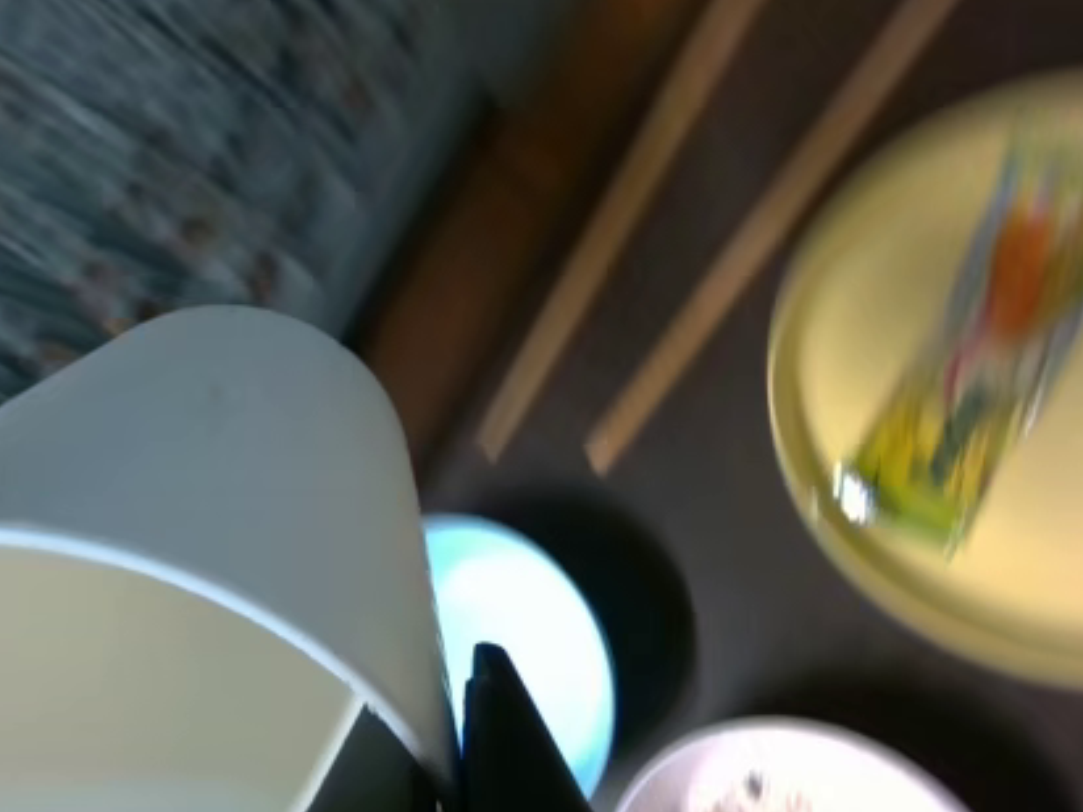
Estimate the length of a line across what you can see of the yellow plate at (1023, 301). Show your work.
Real size ≈ 20.7 cm
Edges: (1023, 85), (1023, 674)
Apparent size = 674 - 85 = 589 px
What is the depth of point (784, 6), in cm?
35.3
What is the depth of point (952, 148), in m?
0.30
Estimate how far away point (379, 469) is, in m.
0.11
